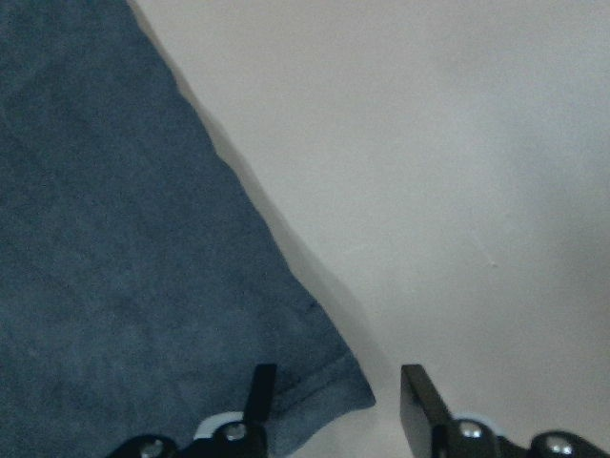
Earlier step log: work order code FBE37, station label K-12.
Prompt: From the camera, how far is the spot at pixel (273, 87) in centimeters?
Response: approximately 18.6 centimeters

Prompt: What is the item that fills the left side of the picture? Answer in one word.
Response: Cloth

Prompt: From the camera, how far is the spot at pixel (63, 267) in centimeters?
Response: approximately 17.5 centimeters

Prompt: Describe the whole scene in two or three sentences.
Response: A dark blue piece of cloth lies on a plain, pale surface, filling the left side of the view and coming to a corner near the bottom. Two black gripper fingers with metal screws reach in from the bottom edge, one on each side of that corner.

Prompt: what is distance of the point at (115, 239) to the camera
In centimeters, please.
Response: approximately 17.7 centimeters

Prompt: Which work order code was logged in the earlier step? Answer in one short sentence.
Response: The work order code was FBE37.

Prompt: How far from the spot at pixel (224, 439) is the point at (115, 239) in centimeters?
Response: approximately 10.0 centimeters

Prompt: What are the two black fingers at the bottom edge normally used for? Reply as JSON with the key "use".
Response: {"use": "gripping and holding objects"}

